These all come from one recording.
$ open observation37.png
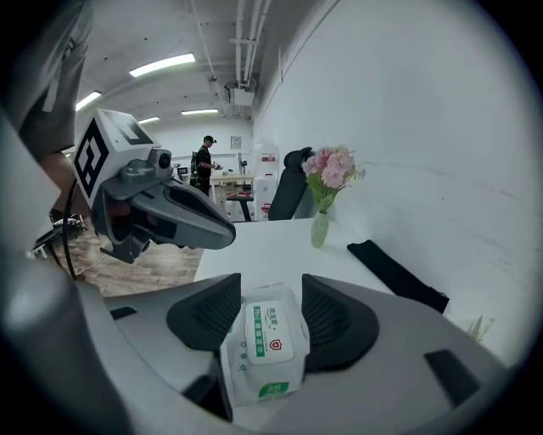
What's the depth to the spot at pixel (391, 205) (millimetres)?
342
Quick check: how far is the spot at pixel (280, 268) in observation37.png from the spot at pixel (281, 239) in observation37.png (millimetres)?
155
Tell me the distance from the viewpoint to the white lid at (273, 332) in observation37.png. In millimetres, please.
157
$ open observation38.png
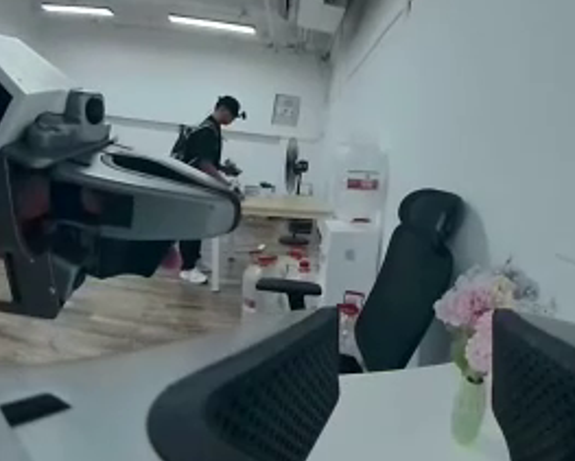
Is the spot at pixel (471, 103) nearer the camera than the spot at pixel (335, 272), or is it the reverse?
spot at pixel (471, 103)
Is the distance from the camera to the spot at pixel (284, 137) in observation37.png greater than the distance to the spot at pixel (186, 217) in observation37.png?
Yes.
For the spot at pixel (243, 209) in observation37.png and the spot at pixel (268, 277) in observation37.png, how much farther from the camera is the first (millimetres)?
953
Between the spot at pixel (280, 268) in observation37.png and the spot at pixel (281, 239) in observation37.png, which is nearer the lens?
spot at pixel (280, 268) in observation37.png
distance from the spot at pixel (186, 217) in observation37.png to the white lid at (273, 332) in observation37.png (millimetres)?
201
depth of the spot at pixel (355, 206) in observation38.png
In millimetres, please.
1834
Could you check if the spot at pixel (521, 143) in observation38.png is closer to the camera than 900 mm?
Yes.
